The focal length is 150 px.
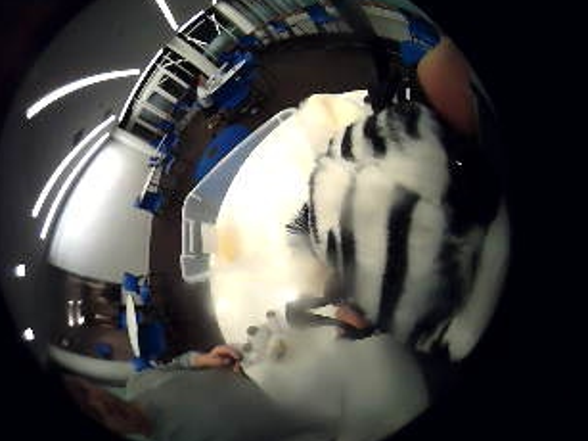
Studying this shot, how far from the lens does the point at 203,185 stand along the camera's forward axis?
0.388 metres

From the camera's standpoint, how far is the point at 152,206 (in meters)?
2.012

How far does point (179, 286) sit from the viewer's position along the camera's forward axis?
1828 millimetres

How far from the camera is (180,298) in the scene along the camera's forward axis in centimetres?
174.9

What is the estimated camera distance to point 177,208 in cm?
241.8

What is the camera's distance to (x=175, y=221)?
7.624ft

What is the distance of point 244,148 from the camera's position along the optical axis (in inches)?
13.38

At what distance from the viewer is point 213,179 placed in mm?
388

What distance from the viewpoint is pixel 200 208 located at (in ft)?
1.436
